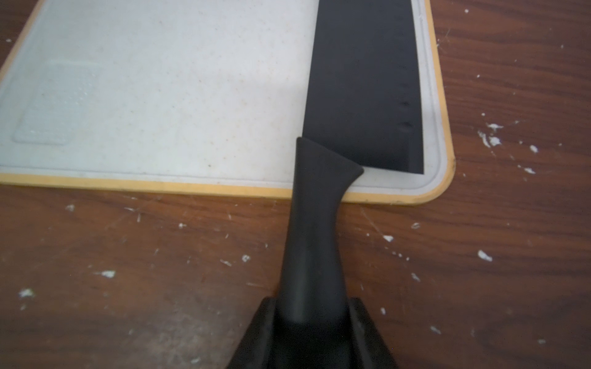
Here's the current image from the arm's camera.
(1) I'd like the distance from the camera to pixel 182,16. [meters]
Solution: 0.140 meters.
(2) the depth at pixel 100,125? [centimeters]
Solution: The camera is 11.6 centimeters from pixel 100,125.
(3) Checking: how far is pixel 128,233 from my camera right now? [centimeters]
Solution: Roughly 10.4 centimeters.
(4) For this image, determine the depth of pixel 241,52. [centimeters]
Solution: 13.3 centimeters.
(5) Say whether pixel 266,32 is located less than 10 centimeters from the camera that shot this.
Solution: no
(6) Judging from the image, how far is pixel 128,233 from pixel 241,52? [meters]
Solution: About 0.117 meters apart.
